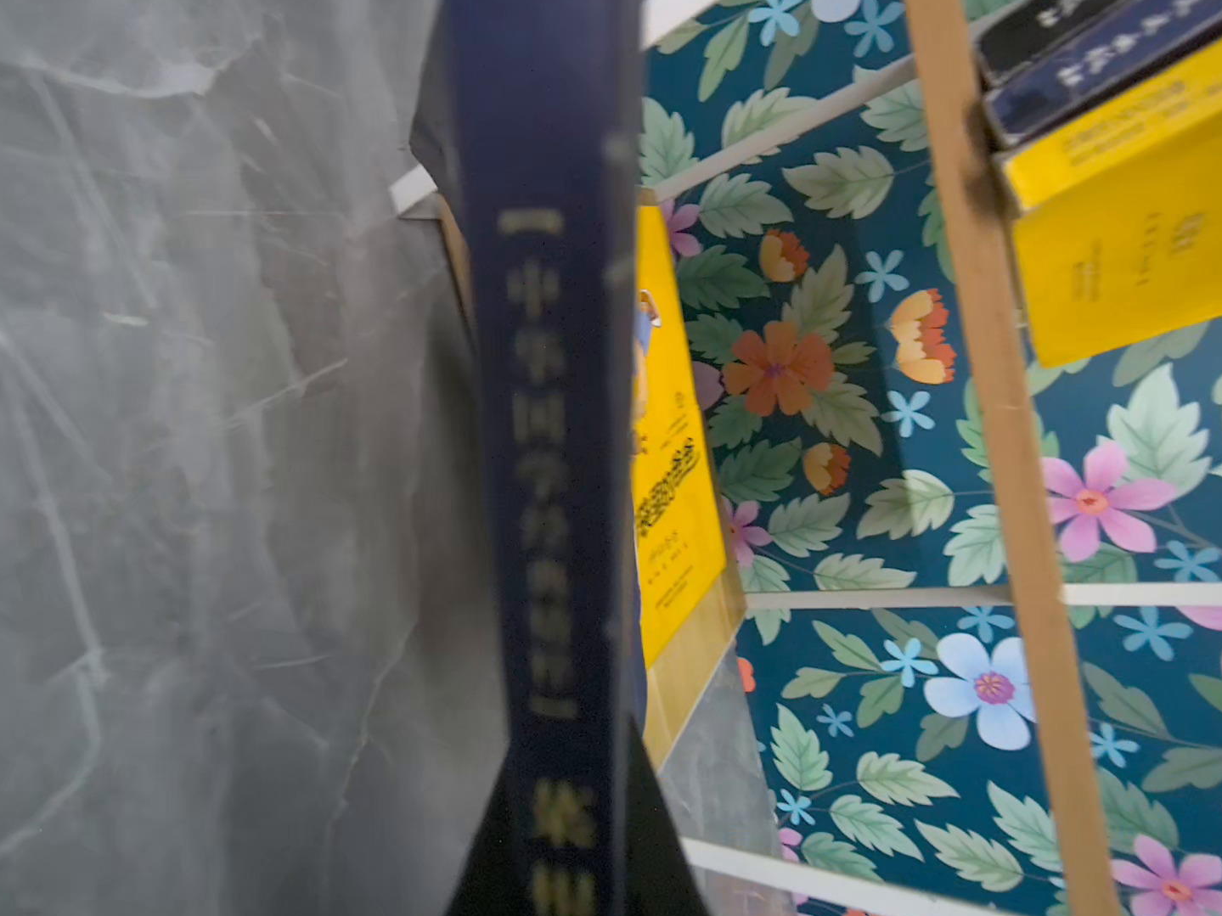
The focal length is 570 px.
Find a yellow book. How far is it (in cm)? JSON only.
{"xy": [1078, 160], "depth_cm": 12.6}
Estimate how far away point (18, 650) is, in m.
0.14
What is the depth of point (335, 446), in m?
0.21
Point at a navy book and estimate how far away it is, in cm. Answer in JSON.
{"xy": [1118, 36], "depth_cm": 12.1}
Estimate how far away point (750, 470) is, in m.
0.48
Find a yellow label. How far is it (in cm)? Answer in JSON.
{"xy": [677, 531], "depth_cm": 31.9}
